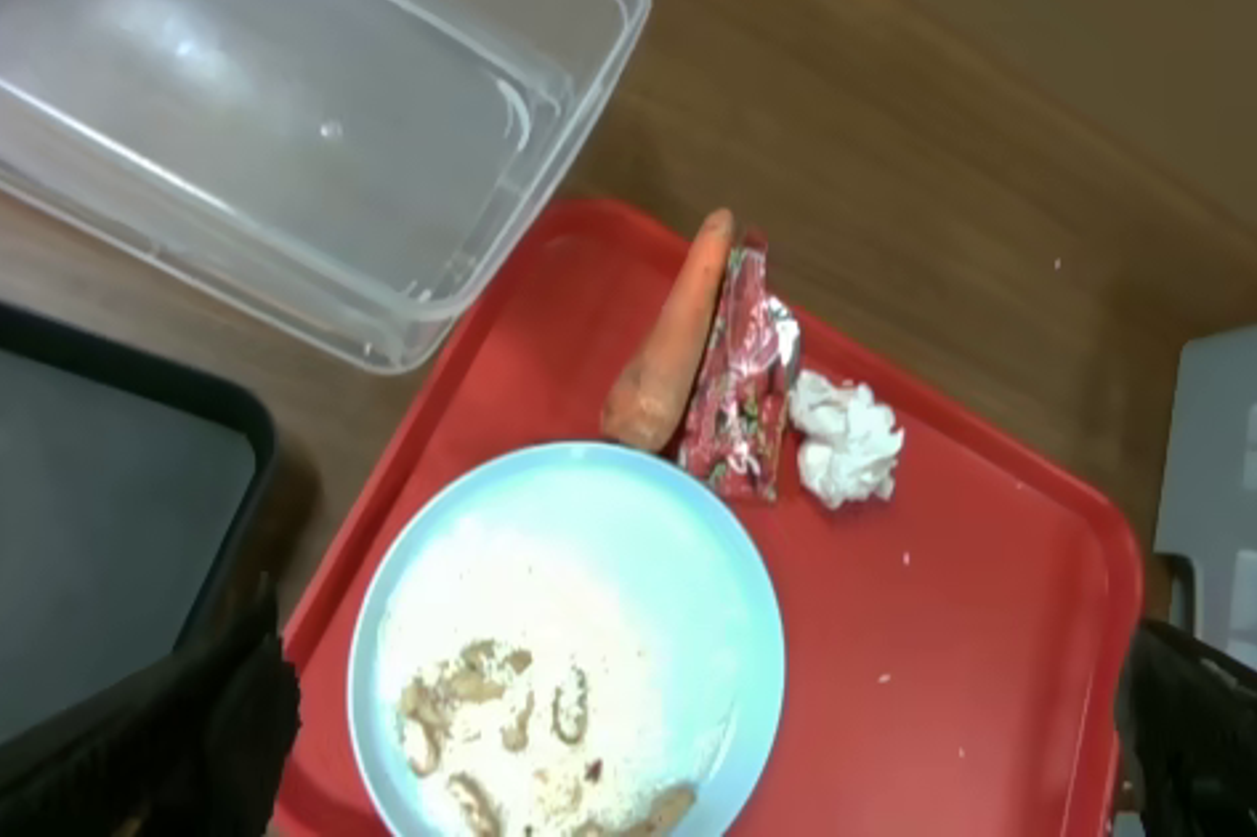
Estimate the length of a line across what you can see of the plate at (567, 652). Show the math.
Real span ≈ 18.3 cm
Edge pixels: (354, 639), (782, 639)
Span in the image = 782 − 354 = 428 px
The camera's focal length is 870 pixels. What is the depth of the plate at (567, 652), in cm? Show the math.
Depth = focal length × real span ÷ span in the image = 870 × 18.3 ÷ 428 = 37.2 cm
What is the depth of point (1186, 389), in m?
0.58
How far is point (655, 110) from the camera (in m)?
0.48
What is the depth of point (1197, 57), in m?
0.56
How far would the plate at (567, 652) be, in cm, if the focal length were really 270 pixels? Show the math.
Depth = focal length × real span ÷ span in the image = 270 × 18.3 ÷ 428 = 11.5 cm
